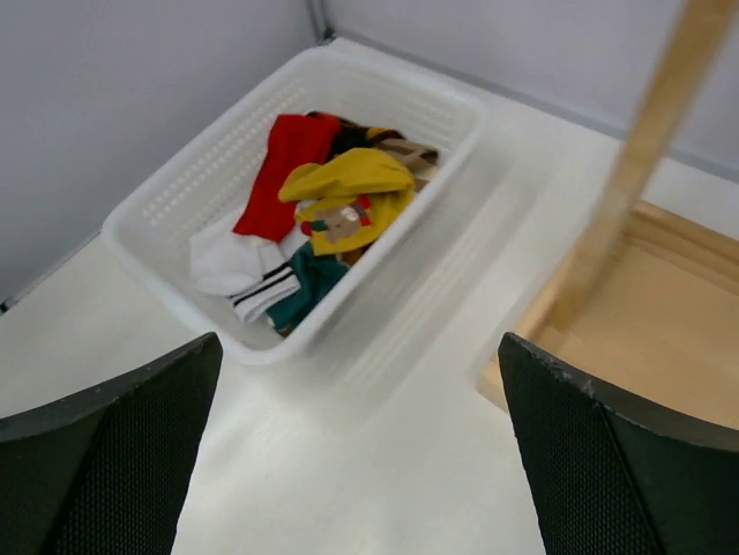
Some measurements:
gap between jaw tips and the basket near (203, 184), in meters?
0.423 meters.
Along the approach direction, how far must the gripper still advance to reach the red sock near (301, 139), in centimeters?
37.3 centimeters.
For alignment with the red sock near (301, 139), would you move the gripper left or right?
Left.
